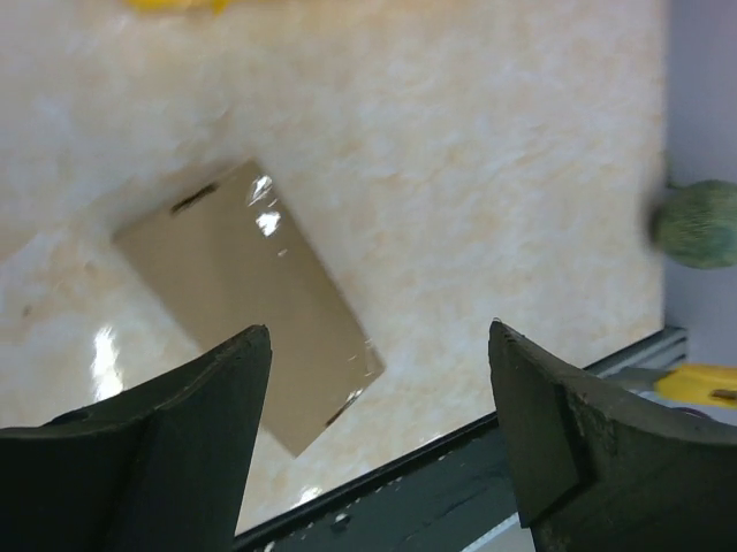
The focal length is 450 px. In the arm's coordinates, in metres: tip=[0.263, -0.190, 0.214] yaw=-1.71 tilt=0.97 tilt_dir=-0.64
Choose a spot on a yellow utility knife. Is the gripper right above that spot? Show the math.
Yellow utility knife: at (697, 384)
Spot straight below the gripper: (238, 295)
Offset right in the image ≈ 0.115 m
Offset up in the image ≈ -0.024 m
Image right, in the arm's axes = (cos(yaw), sin(yaw)) = (cos(-1.71), sin(-1.71)) = (-0.139, -0.990)
Image up, in the arm's axes = (-sin(yaw), cos(yaw)) = (0.990, -0.139)
Move = offset right × image right + offset up × image up = 0.115 × (-0.139, -0.990) + (-0.024) × (0.990, -0.139) = (-0.040, -0.111) m
Target = tip + move = (0.263, -0.190) + (-0.040, -0.111) = (0.223, -0.301) m
Distance to move = √((-0.040)² + (-0.111)²) = 0.118 m
Lined up (within 0.02 m)? 0.118 ≥ 0.02, so no
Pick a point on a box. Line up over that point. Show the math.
Box: at (226, 258)
Spot straight below the gripper: (238, 295)
Offset right in the image ≈ -0.007 m
Offset up in the image ≈ 0.022 m
Image right, in the arm's axes = (cos(yaw), sin(yaw)) = (cos(-1.71), sin(-1.71)) = (-0.139, -0.990)
Image up, in the arm's axes = (-sin(yaw), cos(yaw)) = (0.990, -0.139)
Move = offset right × image right + offset up × image up = -0.007 × (-0.139, -0.990) + 0.022 × (0.990, -0.139) = (0.023, 0.004) m
Target = tip + move = (0.263, -0.190) + (0.023, 0.004) = (0.286, -0.186) m
Distance to move = √(0.023² + 0.004²) = 0.023 m
Lined up before the move (within 0.02 m)? 0.023 ≥ 0.02, so no
